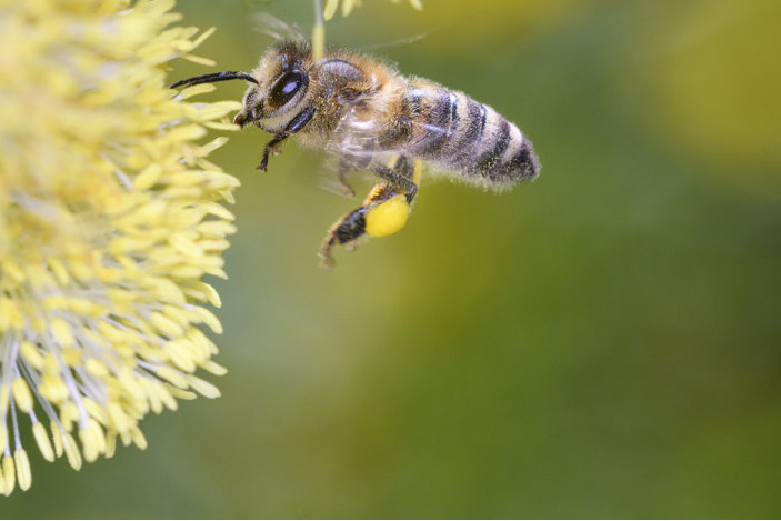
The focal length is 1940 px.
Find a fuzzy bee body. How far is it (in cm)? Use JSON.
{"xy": [378, 126], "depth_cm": 8.3}
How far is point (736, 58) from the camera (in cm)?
11.2
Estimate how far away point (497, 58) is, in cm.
10.5
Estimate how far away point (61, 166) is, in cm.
7.2
